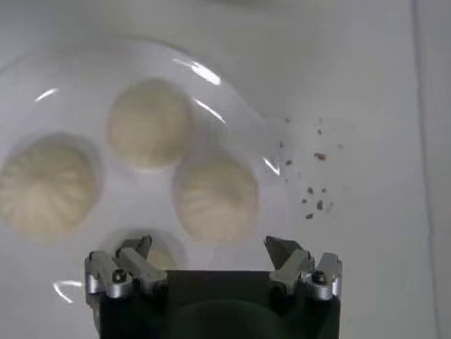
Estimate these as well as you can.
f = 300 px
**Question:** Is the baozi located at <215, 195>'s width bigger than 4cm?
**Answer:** yes

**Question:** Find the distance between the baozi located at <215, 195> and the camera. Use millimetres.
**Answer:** It's 313mm away.

